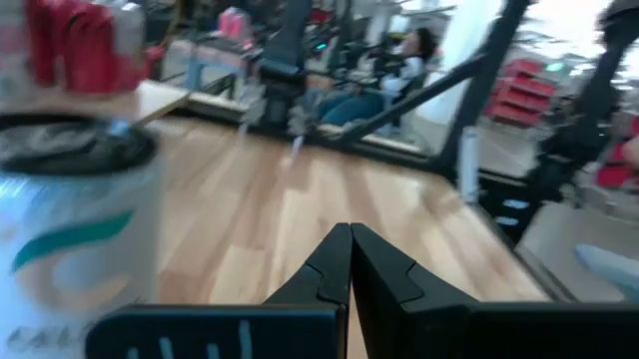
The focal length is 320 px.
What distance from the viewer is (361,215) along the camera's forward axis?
0.44 meters

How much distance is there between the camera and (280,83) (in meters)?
0.59

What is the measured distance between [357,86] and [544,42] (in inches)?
143.83

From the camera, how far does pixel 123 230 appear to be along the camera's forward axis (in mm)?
101

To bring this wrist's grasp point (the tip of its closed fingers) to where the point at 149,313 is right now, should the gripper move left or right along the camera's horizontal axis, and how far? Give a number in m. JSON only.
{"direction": "left", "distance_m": 0.029}

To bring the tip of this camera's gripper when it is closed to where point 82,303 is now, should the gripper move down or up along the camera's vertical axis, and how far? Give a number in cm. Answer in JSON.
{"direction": "down", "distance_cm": 1.9}

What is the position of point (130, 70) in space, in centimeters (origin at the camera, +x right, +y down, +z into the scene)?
(-29.4, -17.3, 49.3)

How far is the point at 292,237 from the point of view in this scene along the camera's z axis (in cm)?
35.3

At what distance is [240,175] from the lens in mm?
455

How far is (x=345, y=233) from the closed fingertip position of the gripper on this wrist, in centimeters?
1.6

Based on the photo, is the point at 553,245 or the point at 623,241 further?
the point at 623,241

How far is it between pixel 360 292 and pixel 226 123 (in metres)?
0.59

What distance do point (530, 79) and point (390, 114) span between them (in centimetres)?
465.7

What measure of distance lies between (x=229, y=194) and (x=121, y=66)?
0.27 meters

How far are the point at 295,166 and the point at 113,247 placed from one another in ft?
1.44

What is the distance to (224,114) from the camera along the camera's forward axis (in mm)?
628

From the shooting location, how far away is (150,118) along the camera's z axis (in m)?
0.46

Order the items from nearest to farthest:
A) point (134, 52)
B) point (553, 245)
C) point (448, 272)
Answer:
point (448, 272) < point (134, 52) < point (553, 245)

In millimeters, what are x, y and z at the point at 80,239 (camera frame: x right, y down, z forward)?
(-70, 17, 92)

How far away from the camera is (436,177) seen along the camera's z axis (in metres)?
0.66

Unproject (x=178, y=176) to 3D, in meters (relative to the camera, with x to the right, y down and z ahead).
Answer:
(-0.182, -0.008, 0.409)

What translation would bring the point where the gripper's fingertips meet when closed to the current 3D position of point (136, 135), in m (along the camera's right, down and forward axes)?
(-0.077, -0.036, 0.006)

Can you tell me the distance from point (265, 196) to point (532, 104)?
500.5 centimetres

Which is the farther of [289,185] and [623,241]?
[623,241]

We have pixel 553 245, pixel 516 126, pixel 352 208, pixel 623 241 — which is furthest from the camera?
pixel 516 126

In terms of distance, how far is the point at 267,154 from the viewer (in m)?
0.55

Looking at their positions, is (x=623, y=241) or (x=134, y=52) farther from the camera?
(x=623, y=241)
